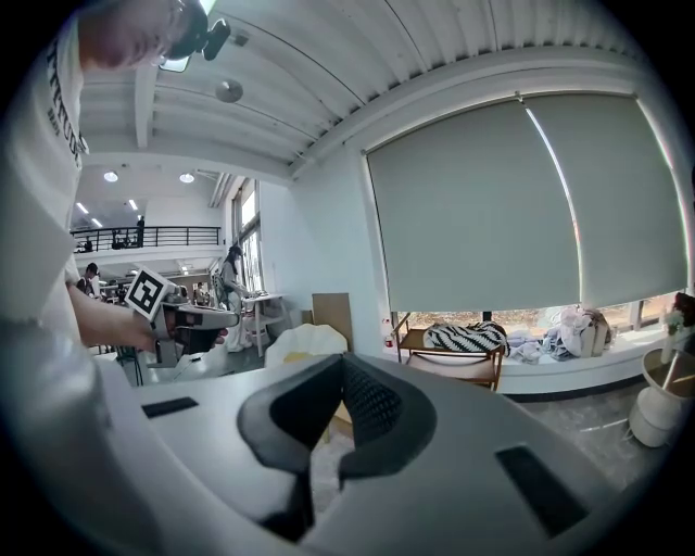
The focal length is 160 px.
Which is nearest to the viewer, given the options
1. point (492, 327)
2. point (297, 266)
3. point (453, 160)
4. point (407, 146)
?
point (492, 327)

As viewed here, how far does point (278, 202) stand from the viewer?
250.0 cm

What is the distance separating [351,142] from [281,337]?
7.609ft

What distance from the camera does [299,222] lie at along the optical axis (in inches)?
85.59

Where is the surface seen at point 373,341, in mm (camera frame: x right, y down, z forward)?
(260, 665, 1585)

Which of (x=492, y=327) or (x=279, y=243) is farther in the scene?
(x=279, y=243)

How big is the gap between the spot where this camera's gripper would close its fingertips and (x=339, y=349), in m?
1.696

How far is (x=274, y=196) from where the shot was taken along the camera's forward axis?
8.493 feet

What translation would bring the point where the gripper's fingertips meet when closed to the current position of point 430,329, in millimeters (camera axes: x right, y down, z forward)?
(607, 335, 975)

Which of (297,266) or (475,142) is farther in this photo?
(297,266)

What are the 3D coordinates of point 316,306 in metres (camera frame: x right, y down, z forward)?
(-0.396, 0.400, 2.081)

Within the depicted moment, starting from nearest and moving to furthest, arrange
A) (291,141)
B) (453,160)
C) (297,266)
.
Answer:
(453,160) < (291,141) < (297,266)

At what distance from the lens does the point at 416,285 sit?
1468 millimetres

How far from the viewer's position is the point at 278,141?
5.152ft

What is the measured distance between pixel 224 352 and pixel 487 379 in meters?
2.976

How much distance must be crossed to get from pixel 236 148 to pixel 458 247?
2.607m

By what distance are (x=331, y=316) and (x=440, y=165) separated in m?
1.920

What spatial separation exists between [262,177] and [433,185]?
2067 millimetres

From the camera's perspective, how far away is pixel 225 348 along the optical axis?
207.7cm

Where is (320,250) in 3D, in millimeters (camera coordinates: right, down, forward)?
(-318, -307, 1955)

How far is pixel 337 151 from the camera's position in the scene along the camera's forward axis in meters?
1.655

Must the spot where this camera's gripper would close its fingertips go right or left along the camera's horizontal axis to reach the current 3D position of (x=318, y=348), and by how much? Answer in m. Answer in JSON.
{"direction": "left", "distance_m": 0.311}

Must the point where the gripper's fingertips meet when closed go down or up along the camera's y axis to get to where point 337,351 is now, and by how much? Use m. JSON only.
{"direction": "down", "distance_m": 0.741}

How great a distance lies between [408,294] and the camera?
1.525 meters

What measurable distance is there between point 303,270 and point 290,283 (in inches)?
16.18

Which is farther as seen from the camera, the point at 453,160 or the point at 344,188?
the point at 344,188

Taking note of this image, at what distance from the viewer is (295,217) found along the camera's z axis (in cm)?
222.0
